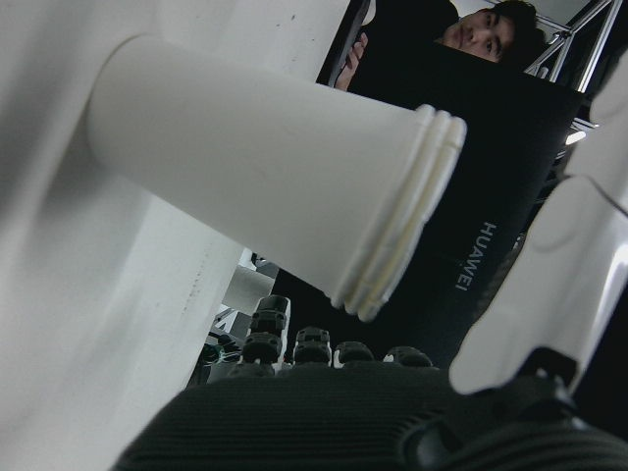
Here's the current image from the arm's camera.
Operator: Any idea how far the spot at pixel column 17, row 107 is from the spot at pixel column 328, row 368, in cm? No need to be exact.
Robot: It comes to 11 cm.
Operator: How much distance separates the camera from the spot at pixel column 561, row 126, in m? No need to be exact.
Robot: 0.64 m.
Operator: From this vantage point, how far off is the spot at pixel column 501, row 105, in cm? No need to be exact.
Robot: The camera is 64 cm from the spot at pixel column 501, row 105.
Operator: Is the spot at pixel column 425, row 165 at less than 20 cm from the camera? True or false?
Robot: True
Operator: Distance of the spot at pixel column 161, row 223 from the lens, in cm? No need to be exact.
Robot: 26 cm, roughly.
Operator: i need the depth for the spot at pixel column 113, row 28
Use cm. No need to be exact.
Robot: Looks like 15 cm.
